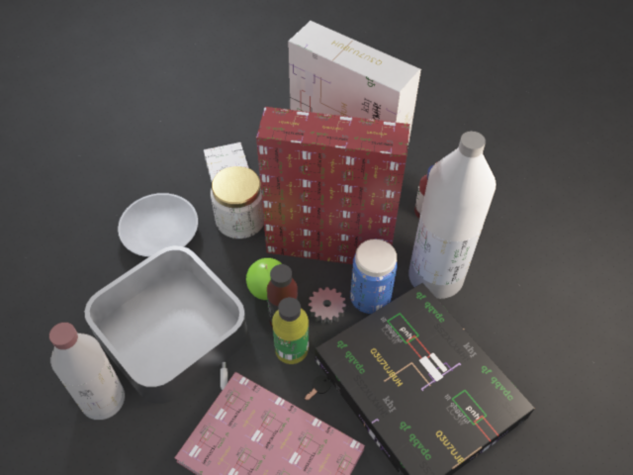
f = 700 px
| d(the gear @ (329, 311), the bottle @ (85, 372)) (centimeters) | 36.8 |
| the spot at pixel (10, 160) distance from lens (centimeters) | 125.5 |
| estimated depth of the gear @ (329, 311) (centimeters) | 106.5 |
